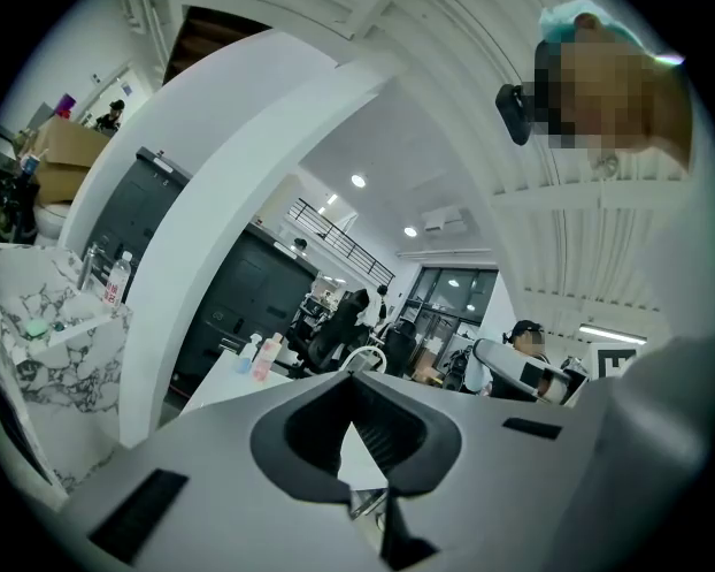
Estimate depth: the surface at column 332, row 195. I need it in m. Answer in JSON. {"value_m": 5.990}
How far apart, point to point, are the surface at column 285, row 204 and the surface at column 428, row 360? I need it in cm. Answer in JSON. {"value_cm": 551.4}
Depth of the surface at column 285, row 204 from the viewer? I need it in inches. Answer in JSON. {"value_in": 68.1}
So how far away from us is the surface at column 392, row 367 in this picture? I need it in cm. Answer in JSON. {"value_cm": 170.3}
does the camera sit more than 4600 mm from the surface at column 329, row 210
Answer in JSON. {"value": true}
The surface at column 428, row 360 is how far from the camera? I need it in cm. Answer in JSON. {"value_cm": 499.3}
